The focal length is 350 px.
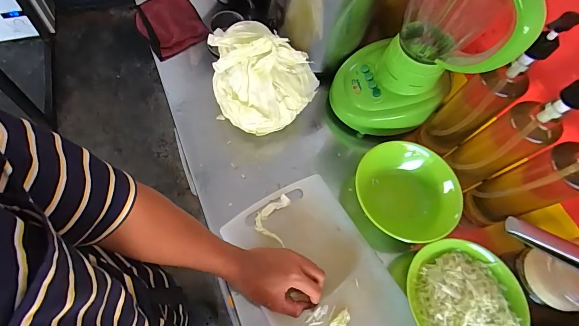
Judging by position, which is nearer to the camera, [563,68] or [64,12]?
[563,68]

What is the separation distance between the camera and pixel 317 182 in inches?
25.80

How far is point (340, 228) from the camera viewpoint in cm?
63.4

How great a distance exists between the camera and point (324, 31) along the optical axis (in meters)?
0.669

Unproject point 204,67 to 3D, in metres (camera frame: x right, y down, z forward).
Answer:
(-0.182, -0.202, 0.719)

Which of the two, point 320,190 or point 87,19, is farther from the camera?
point 87,19

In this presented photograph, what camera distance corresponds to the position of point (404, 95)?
0.648 m

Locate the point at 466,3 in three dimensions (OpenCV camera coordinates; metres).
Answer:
(0.220, -0.202, 0.463)

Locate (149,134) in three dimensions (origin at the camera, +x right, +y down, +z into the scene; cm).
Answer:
(-60.2, -12.3, 143.6)

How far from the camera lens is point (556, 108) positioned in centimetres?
47.4

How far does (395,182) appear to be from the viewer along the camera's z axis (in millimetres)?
659

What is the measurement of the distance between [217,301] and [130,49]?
1.139m

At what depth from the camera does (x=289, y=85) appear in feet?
2.010

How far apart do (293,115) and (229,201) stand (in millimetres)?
192

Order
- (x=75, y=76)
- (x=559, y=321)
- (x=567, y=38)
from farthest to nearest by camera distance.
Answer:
1. (x=75, y=76)
2. (x=559, y=321)
3. (x=567, y=38)

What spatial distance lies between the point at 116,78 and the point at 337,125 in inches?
49.19

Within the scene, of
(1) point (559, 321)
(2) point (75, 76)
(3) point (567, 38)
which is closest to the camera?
(3) point (567, 38)

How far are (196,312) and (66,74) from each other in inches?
48.06

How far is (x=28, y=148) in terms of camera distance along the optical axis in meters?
0.276

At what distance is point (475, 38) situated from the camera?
1.770ft

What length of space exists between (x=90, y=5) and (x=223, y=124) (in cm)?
135.9

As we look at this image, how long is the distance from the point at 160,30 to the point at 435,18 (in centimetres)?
53.2
